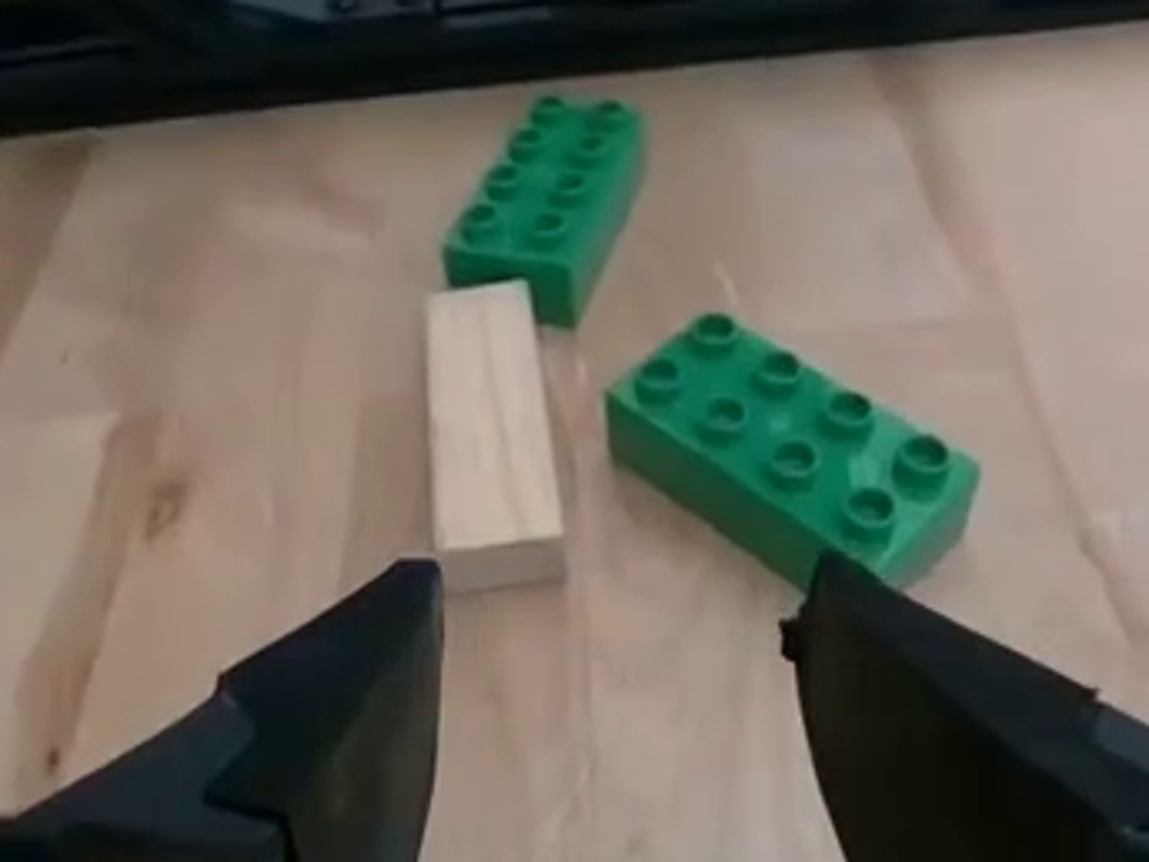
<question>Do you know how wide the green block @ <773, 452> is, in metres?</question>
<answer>approximately 0.035m</answer>
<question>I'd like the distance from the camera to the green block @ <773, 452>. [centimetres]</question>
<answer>approximately 19.1cm</answer>
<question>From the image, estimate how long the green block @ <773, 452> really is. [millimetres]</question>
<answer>approximately 65mm</answer>
